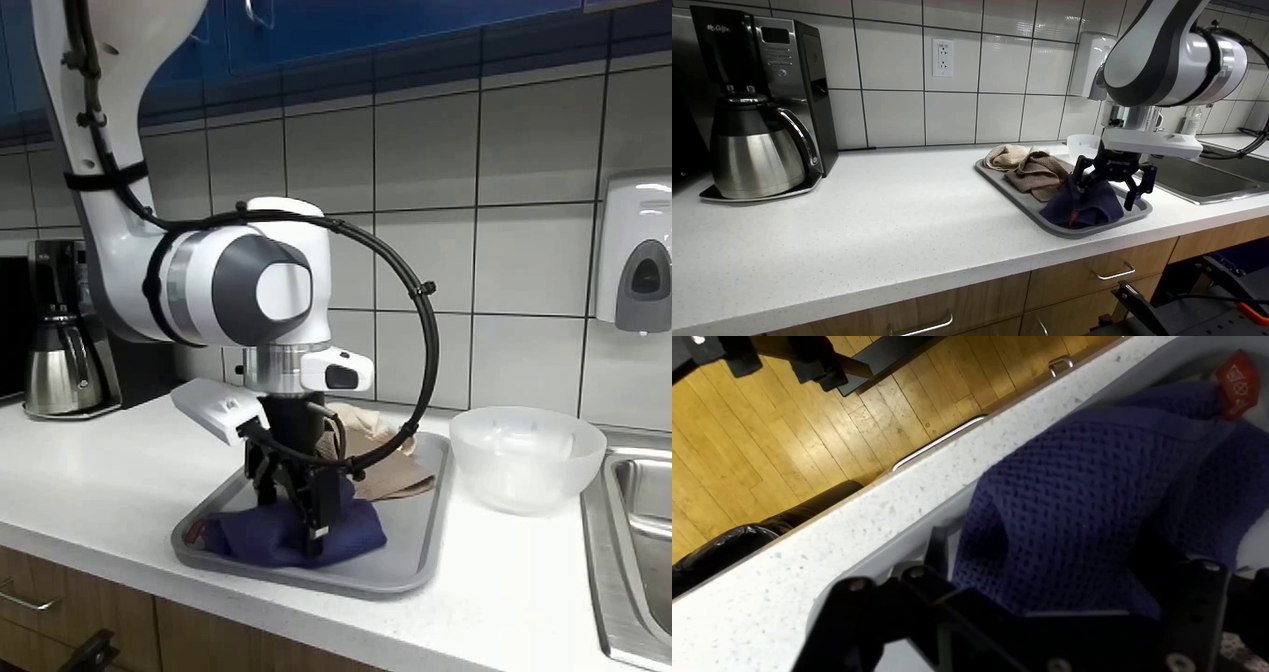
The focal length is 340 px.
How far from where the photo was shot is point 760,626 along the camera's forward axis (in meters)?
0.210

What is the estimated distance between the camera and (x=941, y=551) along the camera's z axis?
0.133 meters

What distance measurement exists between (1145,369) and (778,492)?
3.812ft

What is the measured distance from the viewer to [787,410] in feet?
3.300

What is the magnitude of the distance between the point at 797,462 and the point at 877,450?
0.827 ft

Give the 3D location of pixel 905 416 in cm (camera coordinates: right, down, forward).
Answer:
(-20.4, -25.0, 101.8)

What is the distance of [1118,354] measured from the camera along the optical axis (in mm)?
166

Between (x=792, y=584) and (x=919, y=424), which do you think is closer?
(x=792, y=584)

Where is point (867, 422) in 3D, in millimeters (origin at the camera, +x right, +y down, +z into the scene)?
(-316, -233, 1021)

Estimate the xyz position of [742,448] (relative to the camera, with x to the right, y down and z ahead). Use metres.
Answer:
(-0.704, -0.157, 1.038)

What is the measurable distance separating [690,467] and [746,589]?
113.8 cm

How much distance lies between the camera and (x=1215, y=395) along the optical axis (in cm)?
14.1

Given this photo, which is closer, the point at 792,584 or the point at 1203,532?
the point at 1203,532

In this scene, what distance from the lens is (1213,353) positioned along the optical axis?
0.502 ft

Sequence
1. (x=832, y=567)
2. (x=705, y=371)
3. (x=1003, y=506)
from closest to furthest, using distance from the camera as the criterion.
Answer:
(x=1003, y=506)
(x=832, y=567)
(x=705, y=371)

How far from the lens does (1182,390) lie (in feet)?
0.470

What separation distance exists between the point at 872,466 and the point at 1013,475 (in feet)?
3.240

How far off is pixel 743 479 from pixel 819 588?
107.4cm

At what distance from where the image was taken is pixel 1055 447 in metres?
0.136

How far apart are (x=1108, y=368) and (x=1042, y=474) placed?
0.076 m

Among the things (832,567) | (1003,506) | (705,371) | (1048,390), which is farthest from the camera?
(705,371)

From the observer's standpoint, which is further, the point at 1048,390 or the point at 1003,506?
the point at 1048,390

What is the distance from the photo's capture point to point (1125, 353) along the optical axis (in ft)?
0.543
